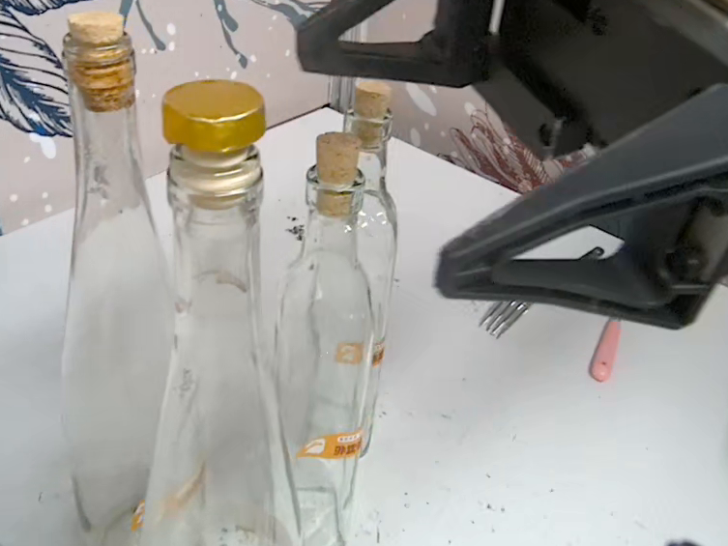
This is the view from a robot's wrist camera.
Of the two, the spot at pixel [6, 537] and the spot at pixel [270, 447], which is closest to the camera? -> the spot at pixel [270, 447]
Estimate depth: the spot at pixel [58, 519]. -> about 18 inches
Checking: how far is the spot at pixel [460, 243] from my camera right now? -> about 6 inches
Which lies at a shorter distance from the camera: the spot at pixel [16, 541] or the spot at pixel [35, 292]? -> the spot at pixel [16, 541]
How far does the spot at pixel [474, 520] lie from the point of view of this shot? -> about 19 inches
